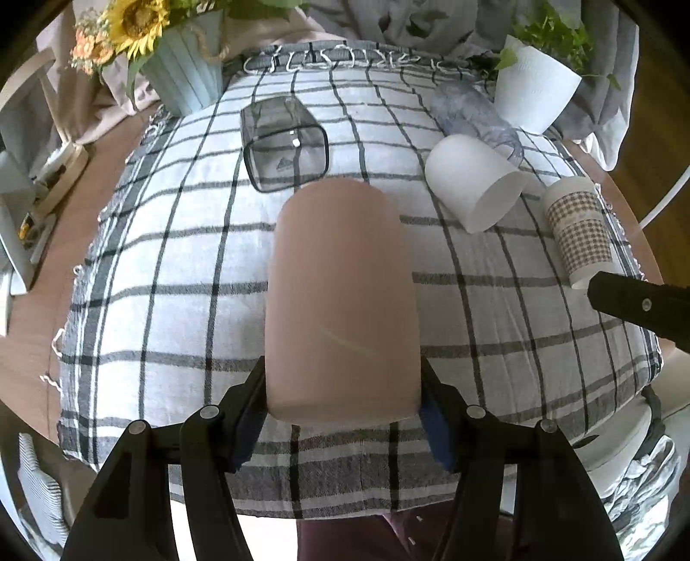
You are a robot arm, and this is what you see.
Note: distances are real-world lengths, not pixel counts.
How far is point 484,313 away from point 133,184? 39 centimetres.
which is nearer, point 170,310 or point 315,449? Point 315,449.
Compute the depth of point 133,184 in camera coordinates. 22 centimetres.
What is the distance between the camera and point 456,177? 17 centimetres.
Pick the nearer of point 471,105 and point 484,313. Point 484,313.
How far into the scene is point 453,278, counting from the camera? 18 centimetres.
